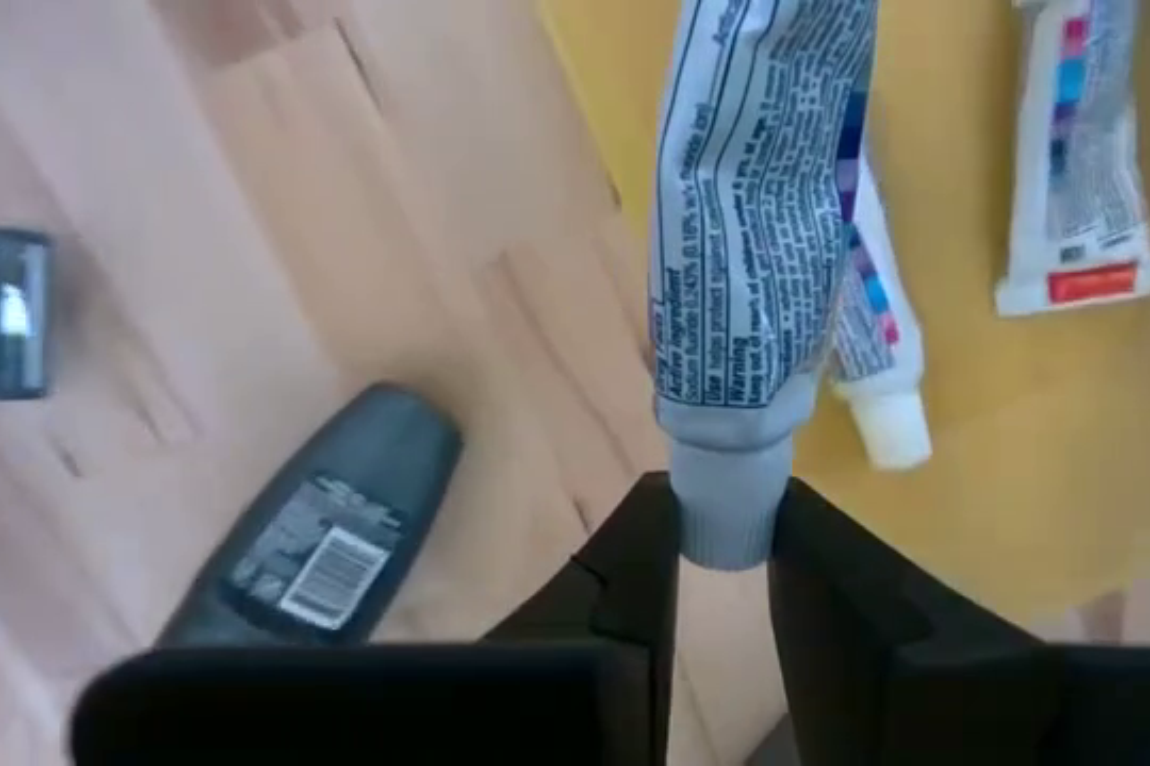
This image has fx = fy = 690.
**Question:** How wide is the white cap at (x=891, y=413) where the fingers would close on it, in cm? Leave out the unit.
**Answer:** 1.7

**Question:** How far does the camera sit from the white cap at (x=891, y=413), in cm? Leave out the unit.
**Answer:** 17.4

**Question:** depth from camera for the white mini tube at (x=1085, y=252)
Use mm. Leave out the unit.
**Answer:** 170

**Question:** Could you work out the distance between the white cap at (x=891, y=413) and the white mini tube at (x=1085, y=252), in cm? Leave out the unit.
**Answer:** 6.2

